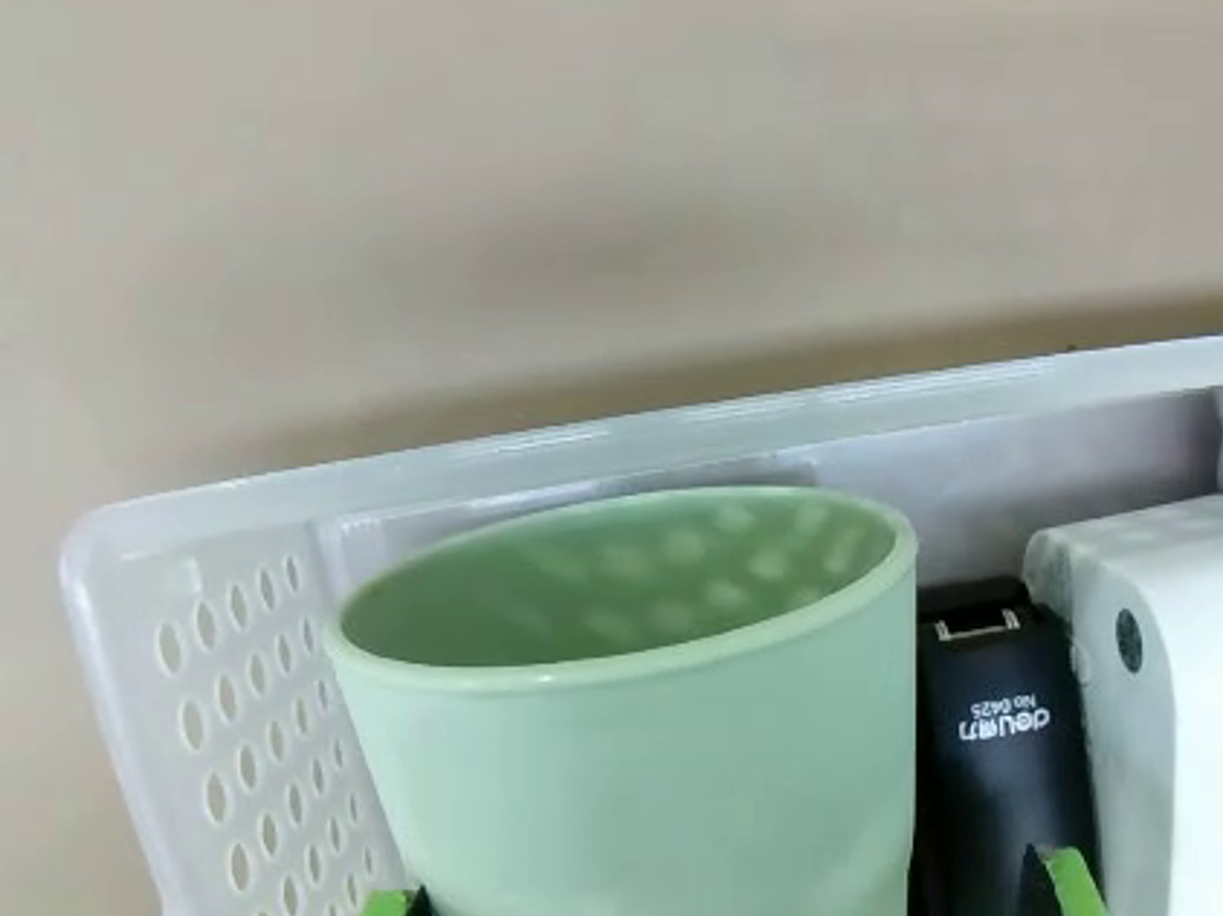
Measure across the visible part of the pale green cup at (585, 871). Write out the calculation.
Actual size ≈ 6.6 cm
Edge pixels: (412, 871), (905, 871)
Size in the image = 905 - 412 = 493 px
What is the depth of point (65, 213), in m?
0.19
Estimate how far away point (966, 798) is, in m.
0.17
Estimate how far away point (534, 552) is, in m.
0.15
